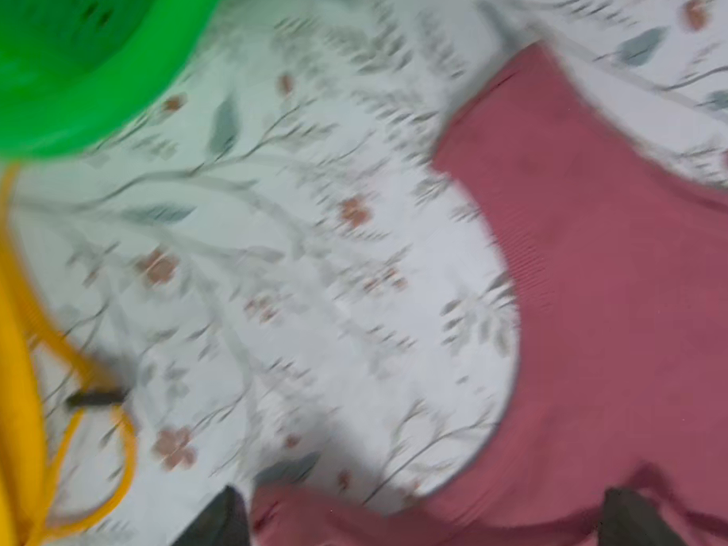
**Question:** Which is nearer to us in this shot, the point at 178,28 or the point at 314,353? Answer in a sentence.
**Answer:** The point at 178,28 sits closer.

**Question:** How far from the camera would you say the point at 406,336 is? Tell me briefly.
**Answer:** Approximately 26 cm.

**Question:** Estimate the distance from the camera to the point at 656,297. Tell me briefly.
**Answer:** About 26 cm.

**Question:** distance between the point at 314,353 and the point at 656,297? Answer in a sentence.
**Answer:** I get 17 cm.

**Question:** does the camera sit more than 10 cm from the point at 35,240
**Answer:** yes

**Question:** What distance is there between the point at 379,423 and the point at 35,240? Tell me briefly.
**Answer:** 17 cm

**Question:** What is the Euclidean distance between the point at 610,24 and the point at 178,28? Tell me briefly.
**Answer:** 20 cm

